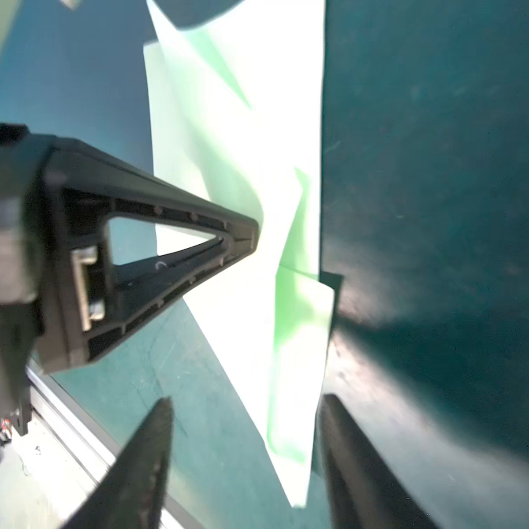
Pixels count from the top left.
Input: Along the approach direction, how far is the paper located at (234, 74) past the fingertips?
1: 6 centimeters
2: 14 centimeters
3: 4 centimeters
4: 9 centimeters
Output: 4
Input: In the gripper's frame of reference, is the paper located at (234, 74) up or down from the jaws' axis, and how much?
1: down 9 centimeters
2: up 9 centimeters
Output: 2
